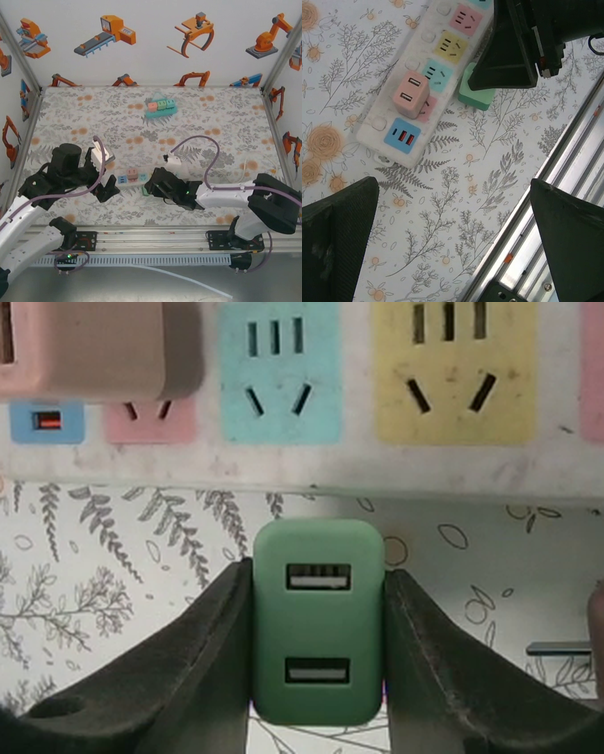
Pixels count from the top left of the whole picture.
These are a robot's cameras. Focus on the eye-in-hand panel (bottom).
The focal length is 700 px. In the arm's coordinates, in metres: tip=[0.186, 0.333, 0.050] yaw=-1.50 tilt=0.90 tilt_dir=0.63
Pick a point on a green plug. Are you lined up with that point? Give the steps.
Green plug: pixel (319, 667)
Where the gripper would land if lowered straight down: (405, 552)
Offset right in the image ≈ 0.009 m, after correcting for the viewing angle (in raw pixels, the point is left of the landing spot)
Offset up in the image ≈ -0.012 m
Image right, in the arm's axes = (cos(yaw), sin(yaw)) = (cos(-1.50), sin(-1.50)) = (0.071, -0.997)
Image up, in the arm's axes = (-sin(yaw), cos(yaw)) = (0.997, 0.071)
Move = offset right * image right + offset up * image up = 0.009 * (0.071, -0.997) + (-0.012) * (0.997, 0.071) = (-0.011, -0.010) m
New position = tip + move = (0.186, 0.333) + (-0.011, -0.010) = (0.175, 0.323) m
Length of the move = sqrt((-0.011)^2 + (-0.010)^2) = 0.015 m
Lined up (within 0.02 m)? 0.015 < 0.02, so yes
